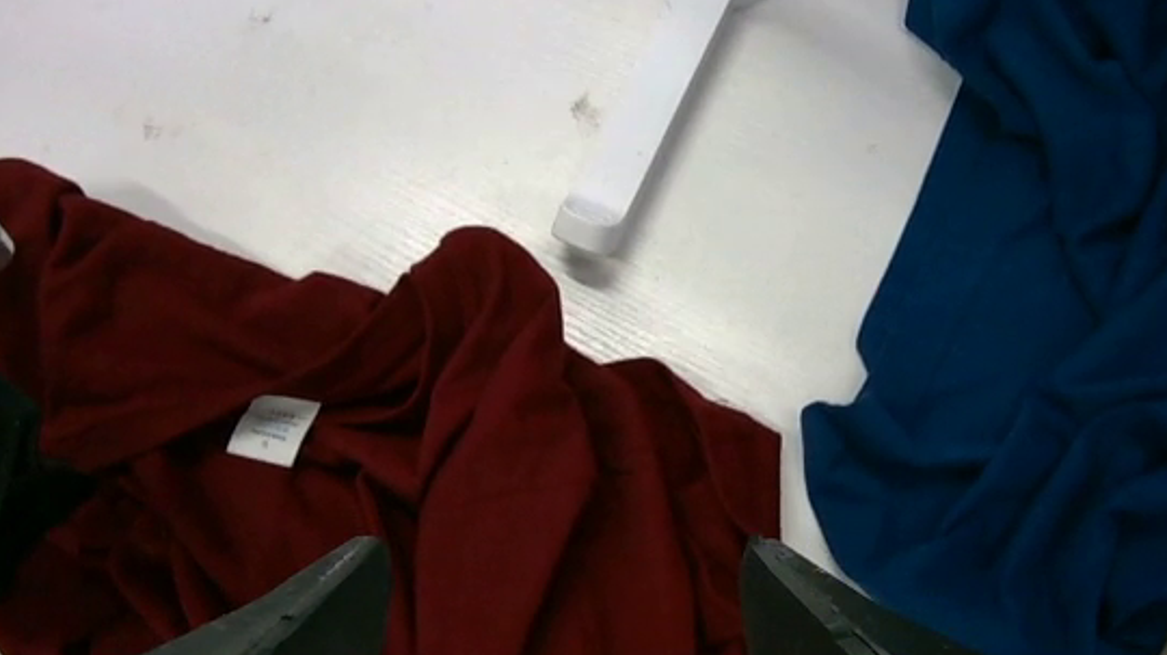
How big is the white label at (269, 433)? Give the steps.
Real size ~ 2.8 cm
Opposite edges: (257, 459), (287, 399)
Size in the image = sqrt((287 - 257)**2 + (459 - 399)**2) = 67 px
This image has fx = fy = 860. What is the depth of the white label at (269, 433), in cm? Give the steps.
Distance from the camera = focal length * real size / size in the image = 860 * 2.8 / 67 = 35.9 cm
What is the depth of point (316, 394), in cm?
36.5
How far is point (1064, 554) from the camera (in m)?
0.32
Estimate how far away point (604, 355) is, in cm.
39.2
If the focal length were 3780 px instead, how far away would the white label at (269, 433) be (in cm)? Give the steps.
Distance from the camera = focal length * real size / size in the image = 3780 * 2.8 / 67 = 158.0 cm
